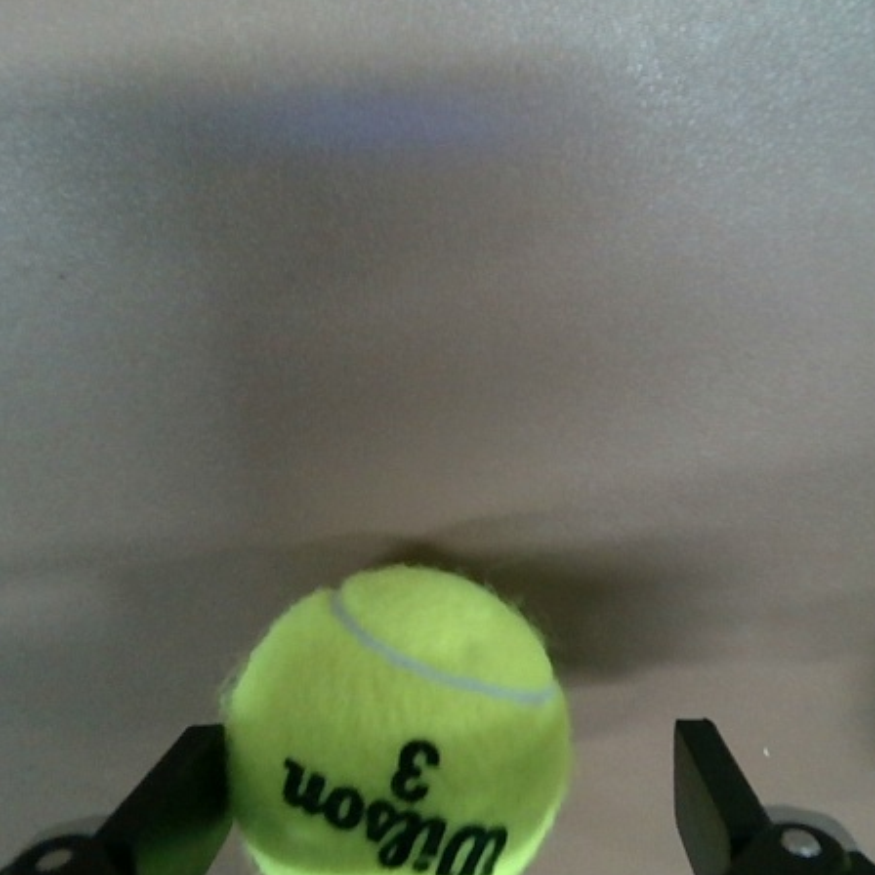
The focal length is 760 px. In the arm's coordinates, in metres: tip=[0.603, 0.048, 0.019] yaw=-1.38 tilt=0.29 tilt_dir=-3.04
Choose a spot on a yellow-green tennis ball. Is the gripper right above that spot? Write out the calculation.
Yellow-green tennis ball: at (403, 754)
Spot straight below the gripper: (452, 737)
Gap right in the image ≈ -0.004 m
Gap up in the image ≈ 0.028 m, after correcting for the viewing angle (in raw pixels, the point is below the landing spot)
Image right, in the arm's axes = (cos(yaw), sin(yaw)) = (cos(-1.38), sin(-1.38)) = (0.190, -0.982)
Image up, in the arm's axes = (-sin(yaw), cos(yaw)) = (0.982, 0.190)
Move = gap right * image right + gap up * image up = -0.004 * (0.190, -0.982) + 0.028 * (0.982, 0.190) = (0.027, 0.009) m
Target = tip + move = (0.603, 0.048) + (0.027, 0.009) = (0.630, 0.057) m
Length of the move = sqrt(0.027^2 + 0.009^2) = 0.028 m
Lined up (within 0.02 m)? 0.028 >= 0.02, so no
